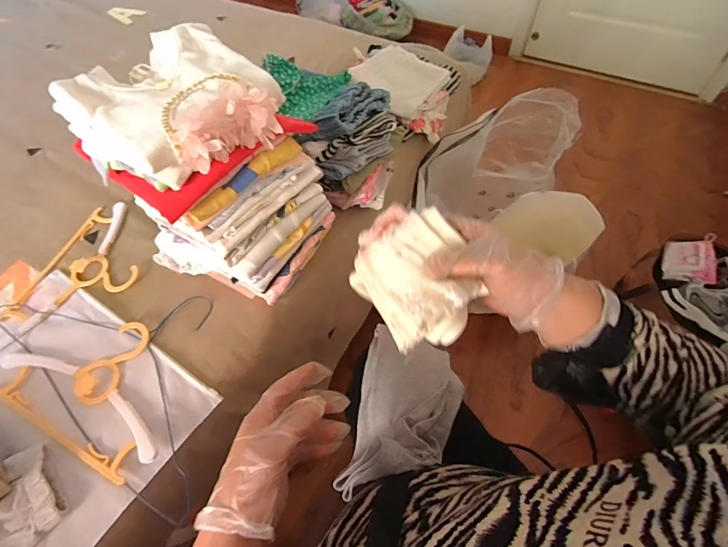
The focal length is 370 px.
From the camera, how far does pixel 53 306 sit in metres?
0.534

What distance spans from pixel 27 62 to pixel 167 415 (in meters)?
1.040

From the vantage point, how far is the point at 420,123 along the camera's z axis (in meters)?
0.731

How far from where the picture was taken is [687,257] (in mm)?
899

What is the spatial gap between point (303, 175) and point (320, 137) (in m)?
0.107

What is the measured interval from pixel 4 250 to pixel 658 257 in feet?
4.528

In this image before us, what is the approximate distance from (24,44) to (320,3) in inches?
59.63

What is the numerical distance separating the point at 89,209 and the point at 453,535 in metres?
0.741

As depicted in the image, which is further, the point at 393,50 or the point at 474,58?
the point at 474,58

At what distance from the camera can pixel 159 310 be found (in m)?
0.530

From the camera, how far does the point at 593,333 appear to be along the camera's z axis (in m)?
0.335

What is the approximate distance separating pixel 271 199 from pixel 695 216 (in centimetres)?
149.0

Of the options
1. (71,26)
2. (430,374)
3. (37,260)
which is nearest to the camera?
(430,374)

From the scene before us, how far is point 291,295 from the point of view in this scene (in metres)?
0.574

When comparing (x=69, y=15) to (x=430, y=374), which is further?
(x=69, y=15)

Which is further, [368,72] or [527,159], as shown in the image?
[527,159]

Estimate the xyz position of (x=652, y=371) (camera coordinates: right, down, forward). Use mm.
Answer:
(266, 90, 339)

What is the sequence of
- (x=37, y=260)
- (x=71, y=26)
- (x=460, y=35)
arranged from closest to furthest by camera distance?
(x=37, y=260) → (x=71, y=26) → (x=460, y=35)

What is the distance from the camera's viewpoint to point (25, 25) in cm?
102.6

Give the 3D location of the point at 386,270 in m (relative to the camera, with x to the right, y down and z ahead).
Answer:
(0.023, -0.003, 0.366)

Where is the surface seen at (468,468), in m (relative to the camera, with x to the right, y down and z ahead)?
(0.126, 0.235, 0.445)

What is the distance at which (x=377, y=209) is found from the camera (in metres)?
0.630

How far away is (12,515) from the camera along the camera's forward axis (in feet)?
1.287
